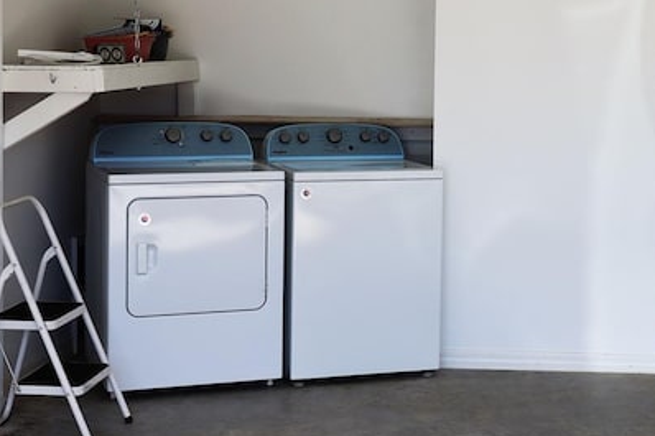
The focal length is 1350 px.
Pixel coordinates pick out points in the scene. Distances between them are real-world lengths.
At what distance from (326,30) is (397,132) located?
0.67 m

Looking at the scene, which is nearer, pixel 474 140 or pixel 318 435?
pixel 318 435

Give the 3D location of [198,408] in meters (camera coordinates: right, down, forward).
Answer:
(-0.53, 0.79, 5.60)

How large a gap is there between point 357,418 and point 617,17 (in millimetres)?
2230

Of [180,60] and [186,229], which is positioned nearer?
[186,229]

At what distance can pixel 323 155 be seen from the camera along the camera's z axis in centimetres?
639

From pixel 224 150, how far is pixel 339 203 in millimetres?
715

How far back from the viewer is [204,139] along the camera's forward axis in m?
6.33

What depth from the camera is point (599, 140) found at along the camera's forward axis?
622 centimetres

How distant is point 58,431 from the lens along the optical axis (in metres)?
5.22

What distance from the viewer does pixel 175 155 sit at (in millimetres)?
6261

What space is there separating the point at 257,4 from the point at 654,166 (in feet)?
7.18

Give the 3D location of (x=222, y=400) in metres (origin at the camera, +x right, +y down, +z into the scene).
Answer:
(-0.44, 0.77, 5.74)

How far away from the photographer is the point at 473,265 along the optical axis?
6310mm

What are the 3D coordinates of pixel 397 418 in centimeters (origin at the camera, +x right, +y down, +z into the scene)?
(28, 81, 546)

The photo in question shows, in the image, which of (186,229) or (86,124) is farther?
(86,124)

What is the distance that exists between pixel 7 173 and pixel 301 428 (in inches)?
64.5

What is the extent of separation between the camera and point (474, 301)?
6.33m

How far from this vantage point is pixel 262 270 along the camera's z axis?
230 inches

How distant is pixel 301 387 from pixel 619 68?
6.77 feet

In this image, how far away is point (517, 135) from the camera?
6235 mm
